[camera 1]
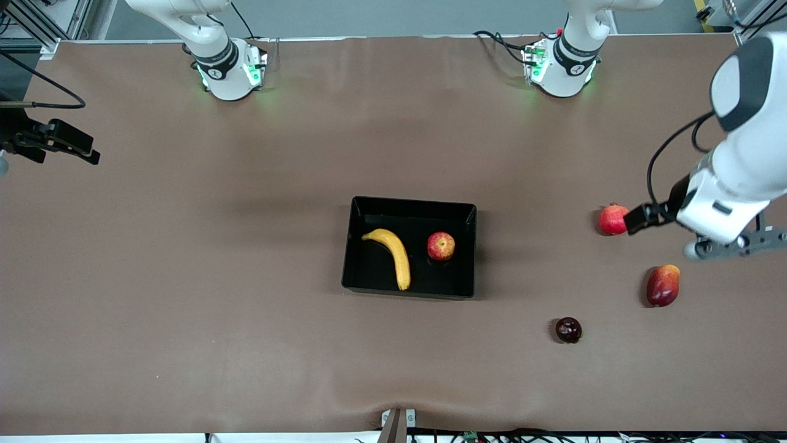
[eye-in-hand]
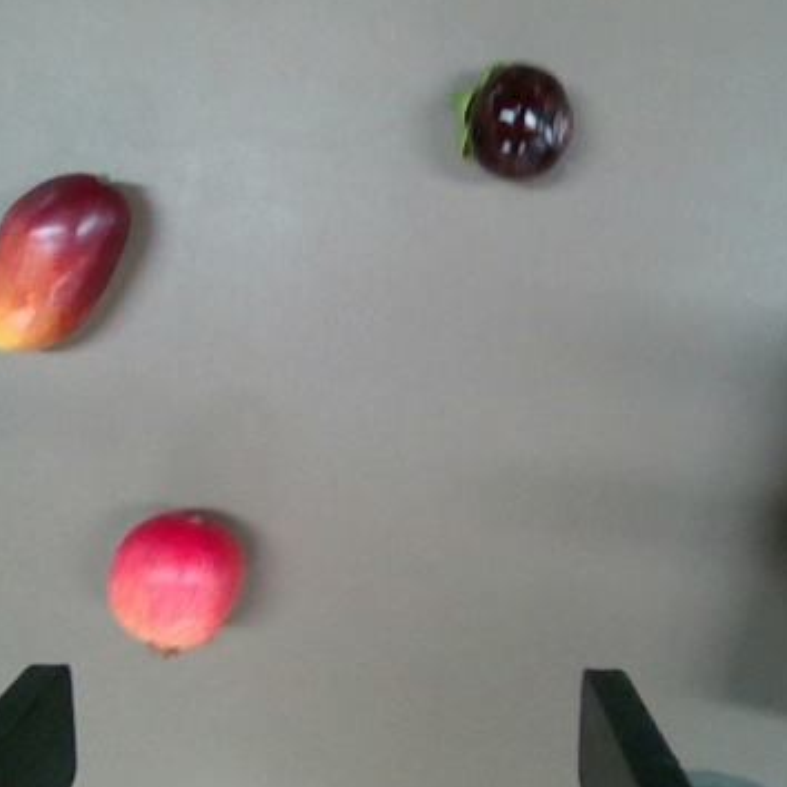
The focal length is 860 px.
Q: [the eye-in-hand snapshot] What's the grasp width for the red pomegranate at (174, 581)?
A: The real-world width of the red pomegranate at (174, 581) is close to 7.8 centimetres.
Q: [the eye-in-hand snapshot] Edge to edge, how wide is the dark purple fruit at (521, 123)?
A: A gripper closing on the dark purple fruit at (521, 123) needs an opening of about 5.8 centimetres.
